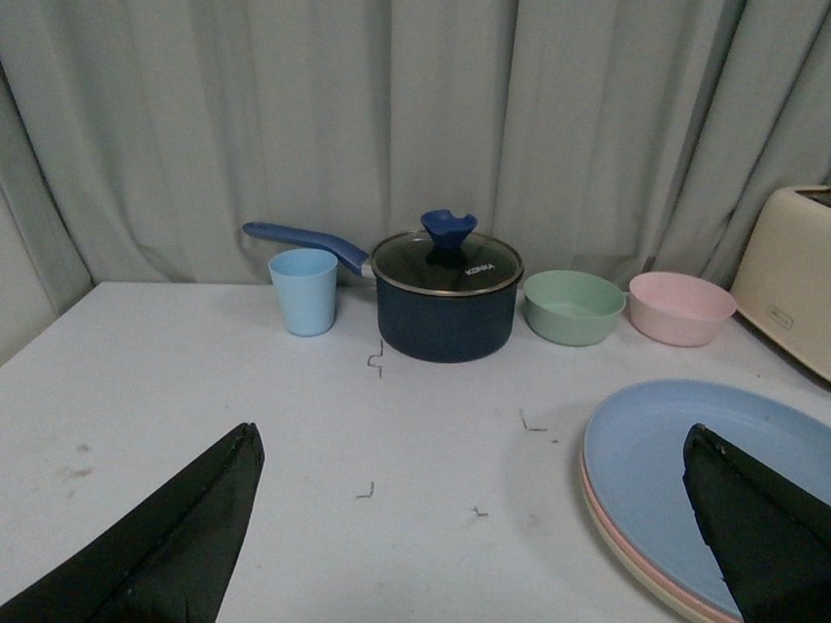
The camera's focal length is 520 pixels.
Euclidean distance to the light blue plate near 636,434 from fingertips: 0.403 m
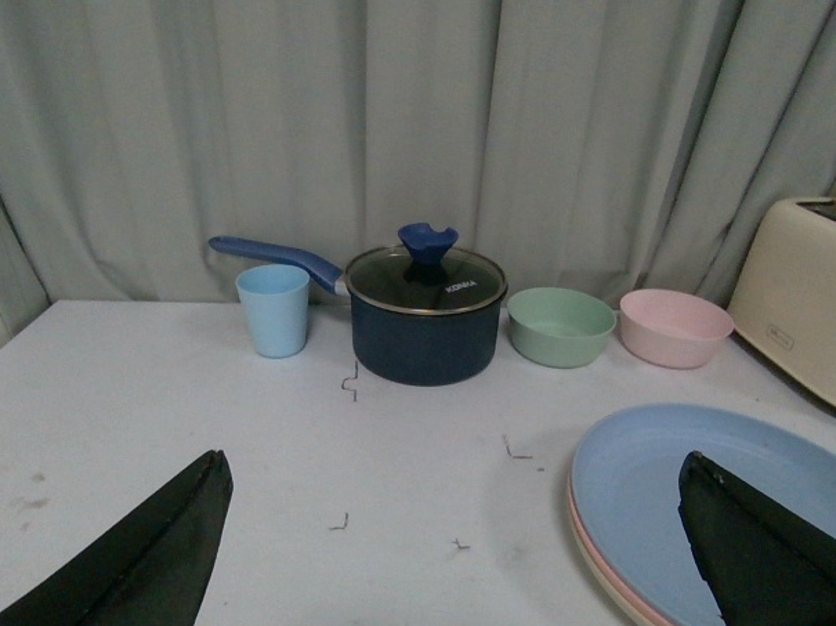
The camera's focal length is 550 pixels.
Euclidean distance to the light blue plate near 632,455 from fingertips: 0.410 m
